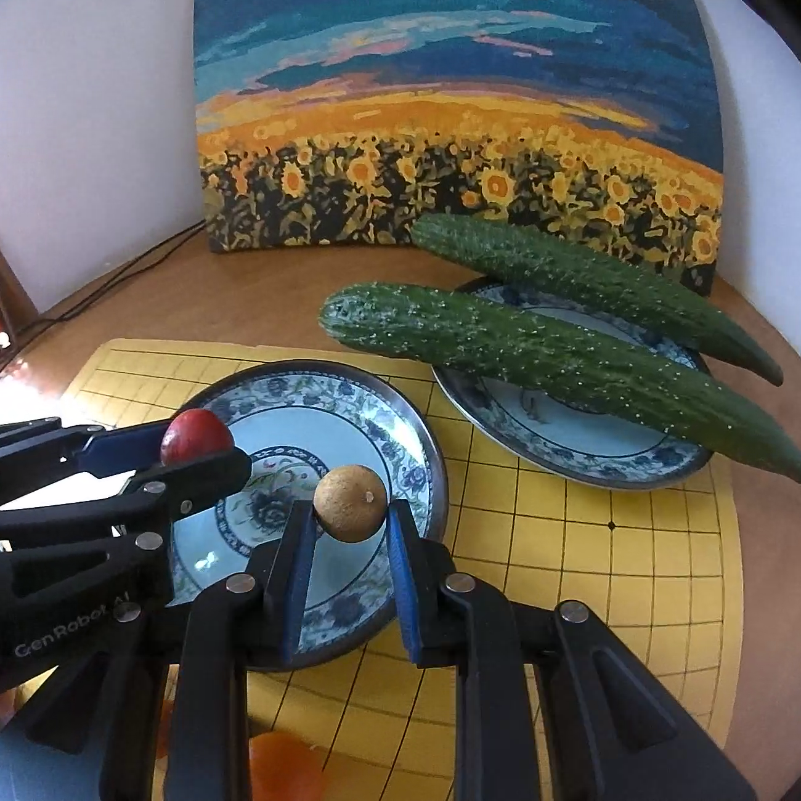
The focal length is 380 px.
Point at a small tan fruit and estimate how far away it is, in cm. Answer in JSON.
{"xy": [350, 496], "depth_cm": 11.0}
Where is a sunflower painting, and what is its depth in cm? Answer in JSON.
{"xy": [353, 115], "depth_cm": 23.8}
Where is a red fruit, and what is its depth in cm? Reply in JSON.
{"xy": [196, 435], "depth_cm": 14.4}
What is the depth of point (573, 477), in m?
0.123
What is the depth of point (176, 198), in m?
0.368
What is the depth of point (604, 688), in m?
0.044
